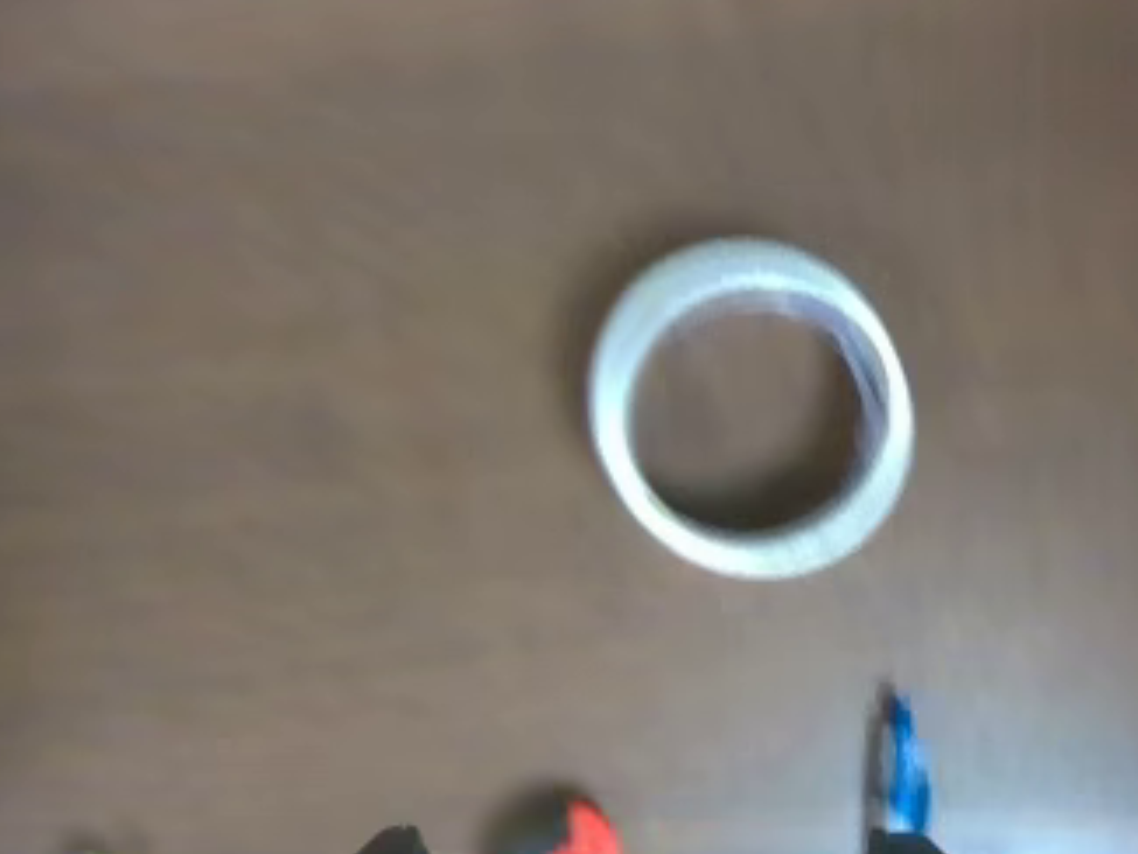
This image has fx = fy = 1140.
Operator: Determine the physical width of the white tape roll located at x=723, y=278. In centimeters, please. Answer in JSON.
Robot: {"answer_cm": 9.1}
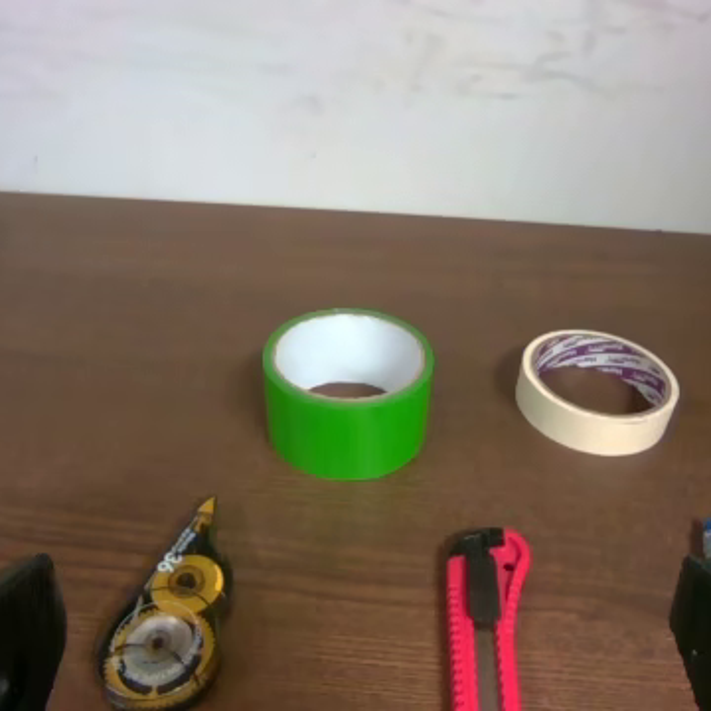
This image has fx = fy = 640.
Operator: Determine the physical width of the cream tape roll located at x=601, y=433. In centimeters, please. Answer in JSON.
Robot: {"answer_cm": 8.4}
